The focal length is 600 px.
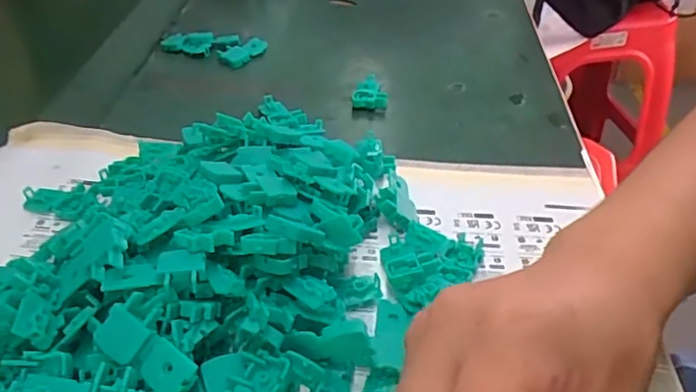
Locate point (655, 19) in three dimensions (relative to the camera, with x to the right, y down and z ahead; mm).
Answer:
(593, -342, 1153)

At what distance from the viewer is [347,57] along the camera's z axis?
524 mm

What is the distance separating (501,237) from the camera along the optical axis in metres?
0.35

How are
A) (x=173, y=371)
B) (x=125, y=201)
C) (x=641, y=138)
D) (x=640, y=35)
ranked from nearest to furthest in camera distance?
1. (x=173, y=371)
2. (x=125, y=201)
3. (x=640, y=35)
4. (x=641, y=138)

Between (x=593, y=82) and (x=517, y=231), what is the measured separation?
1356 millimetres

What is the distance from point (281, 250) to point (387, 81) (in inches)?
10.29

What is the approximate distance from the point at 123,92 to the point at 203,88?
61 mm

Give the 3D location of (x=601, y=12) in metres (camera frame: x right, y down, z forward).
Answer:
(0.465, -0.337, 1.094)

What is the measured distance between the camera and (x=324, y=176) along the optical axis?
336 millimetres

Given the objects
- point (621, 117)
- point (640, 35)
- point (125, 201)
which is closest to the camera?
point (125, 201)

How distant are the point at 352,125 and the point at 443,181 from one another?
0.295ft

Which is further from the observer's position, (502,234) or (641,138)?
(641,138)

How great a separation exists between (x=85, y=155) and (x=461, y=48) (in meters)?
0.33

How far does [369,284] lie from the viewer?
304 millimetres

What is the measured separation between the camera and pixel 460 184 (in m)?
0.39

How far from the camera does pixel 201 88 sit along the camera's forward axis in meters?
0.47

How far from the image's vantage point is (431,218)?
358 mm

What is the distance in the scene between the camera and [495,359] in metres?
0.17

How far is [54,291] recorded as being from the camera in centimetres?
27.2

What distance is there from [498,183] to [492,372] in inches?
9.10

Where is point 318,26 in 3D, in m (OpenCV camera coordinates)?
(-0.028, -0.166, 0.584)

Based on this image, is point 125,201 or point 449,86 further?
point 449,86
